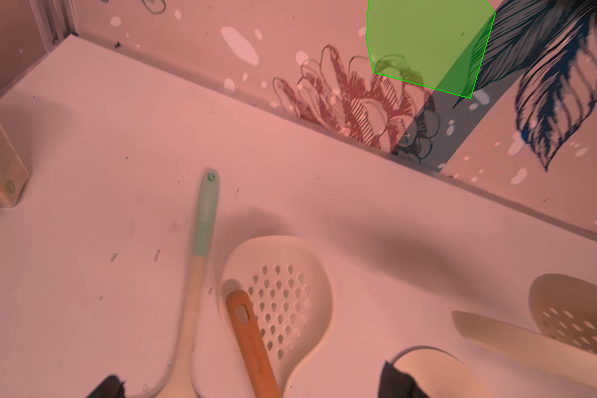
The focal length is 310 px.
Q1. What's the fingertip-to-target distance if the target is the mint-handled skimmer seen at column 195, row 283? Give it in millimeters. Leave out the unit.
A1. 221

